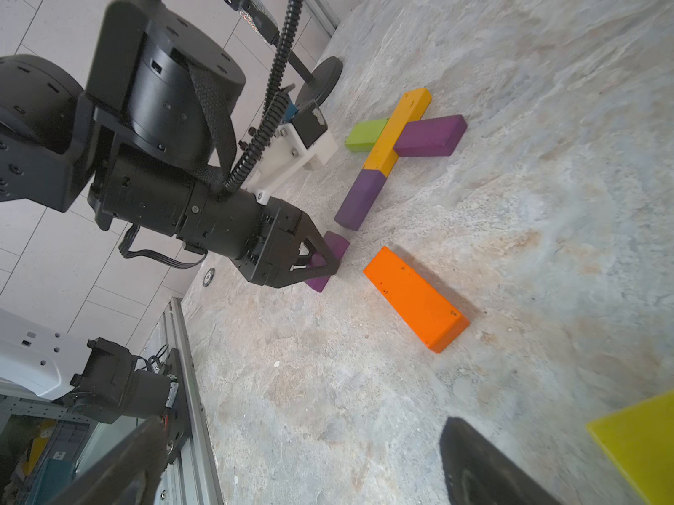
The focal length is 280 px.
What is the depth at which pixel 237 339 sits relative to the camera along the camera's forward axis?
38.2 cm

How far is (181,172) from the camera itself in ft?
0.66

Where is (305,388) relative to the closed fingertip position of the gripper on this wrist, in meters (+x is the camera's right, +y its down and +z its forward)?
(-0.019, 0.065, 0.169)

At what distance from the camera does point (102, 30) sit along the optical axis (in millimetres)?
141

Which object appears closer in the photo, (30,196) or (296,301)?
(30,196)

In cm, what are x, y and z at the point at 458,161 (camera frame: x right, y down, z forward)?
(10.2, -7.2, 26.4)

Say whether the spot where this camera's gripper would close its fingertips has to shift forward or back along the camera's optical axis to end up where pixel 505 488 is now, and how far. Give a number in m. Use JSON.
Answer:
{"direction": "back", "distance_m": 0.024}

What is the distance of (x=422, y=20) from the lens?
419 millimetres

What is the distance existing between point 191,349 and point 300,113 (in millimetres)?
428

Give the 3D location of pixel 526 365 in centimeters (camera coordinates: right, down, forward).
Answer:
(10.2, 5.8, 16.6)

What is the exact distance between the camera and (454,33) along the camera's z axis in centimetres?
35.3

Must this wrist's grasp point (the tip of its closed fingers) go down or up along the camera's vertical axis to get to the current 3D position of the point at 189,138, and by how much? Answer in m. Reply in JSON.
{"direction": "up", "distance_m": 0.123}

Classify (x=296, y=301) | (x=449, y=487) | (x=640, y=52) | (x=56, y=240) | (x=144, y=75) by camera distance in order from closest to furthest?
(x=449, y=487)
(x=144, y=75)
(x=640, y=52)
(x=296, y=301)
(x=56, y=240)

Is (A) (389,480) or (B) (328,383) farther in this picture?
(B) (328,383)

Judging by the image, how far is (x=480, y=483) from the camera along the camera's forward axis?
0.250 ft

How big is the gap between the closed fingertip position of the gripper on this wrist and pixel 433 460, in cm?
12.0

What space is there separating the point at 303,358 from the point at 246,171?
17.6cm

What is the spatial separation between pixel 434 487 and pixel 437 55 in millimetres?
393

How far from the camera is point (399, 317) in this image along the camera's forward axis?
23.1 cm

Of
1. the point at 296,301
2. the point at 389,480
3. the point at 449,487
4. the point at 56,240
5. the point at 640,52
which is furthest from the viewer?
the point at 56,240

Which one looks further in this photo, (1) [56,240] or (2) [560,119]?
(1) [56,240]

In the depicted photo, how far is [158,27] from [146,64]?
0.02 meters

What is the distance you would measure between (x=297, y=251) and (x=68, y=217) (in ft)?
2.01

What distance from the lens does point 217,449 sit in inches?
12.07

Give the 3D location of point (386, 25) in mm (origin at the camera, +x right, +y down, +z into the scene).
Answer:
(75, -343, 494)

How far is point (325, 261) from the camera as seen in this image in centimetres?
28.5

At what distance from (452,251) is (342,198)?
0.17m
